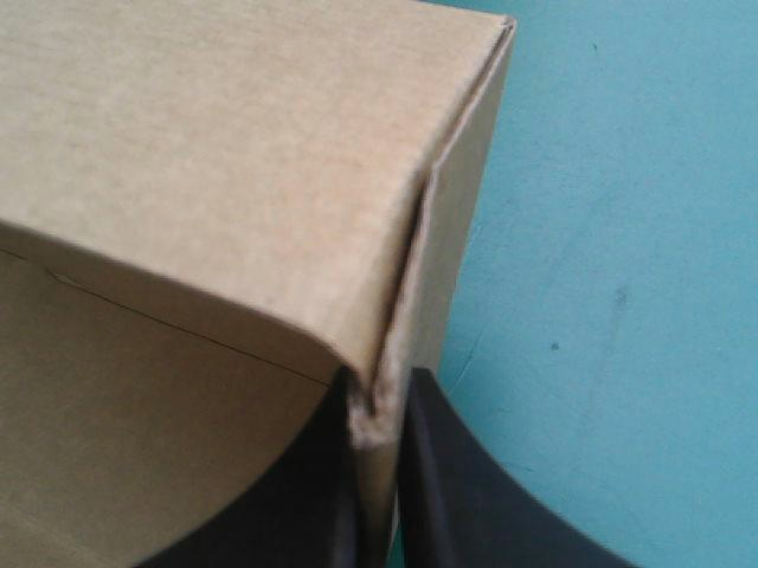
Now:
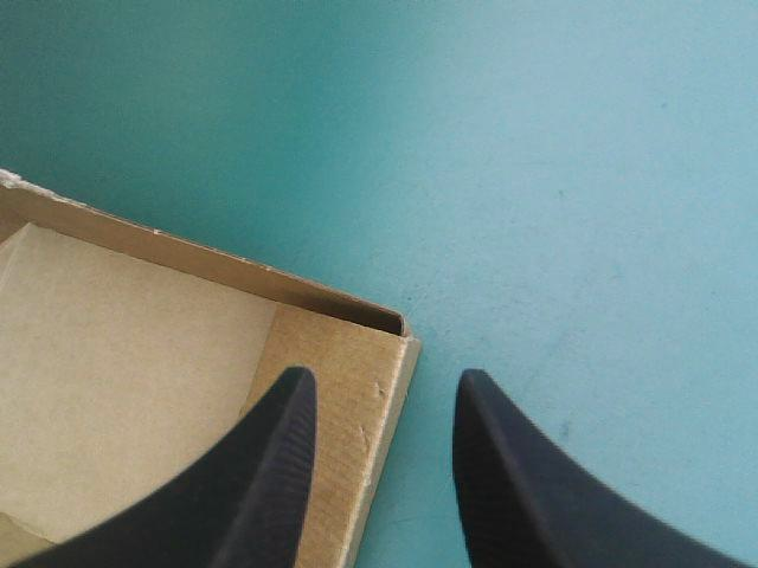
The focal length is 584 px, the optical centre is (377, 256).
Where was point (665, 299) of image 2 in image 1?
[729, 132]
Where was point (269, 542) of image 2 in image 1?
on the gripper
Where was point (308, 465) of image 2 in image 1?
on the gripper
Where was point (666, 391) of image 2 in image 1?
[742, 233]
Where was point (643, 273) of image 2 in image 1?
[699, 107]
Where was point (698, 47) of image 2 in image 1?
out of view
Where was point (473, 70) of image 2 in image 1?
out of view
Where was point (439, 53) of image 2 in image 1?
out of view
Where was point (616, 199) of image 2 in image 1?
[658, 34]
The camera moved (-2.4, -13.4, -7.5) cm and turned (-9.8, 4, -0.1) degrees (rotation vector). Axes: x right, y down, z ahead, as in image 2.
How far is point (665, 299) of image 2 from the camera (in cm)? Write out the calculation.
In image 1: (729, 132)
Lens distortion: small
Corrected for the turn = (729, 132) rotated by (9.8, -4, 0.1) degrees = (692, 30)
Shift in y = 30 - 299 = -269 px
Pixels from centre = 30 - 256 = -226 px
Depth = (focal length × move down - pixels from centre × move ahead) / shift = (584 × (-13.4) - (-226) × (-7.5)) / (-269) = (-7825.6 - 1695) / (-269) = -9520.6 / (-269) = 35.4 cm
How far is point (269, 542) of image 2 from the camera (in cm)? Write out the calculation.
In image 1: it moves with the camera, so can't triangulate
Depth by eye ≈ 7.9 cm
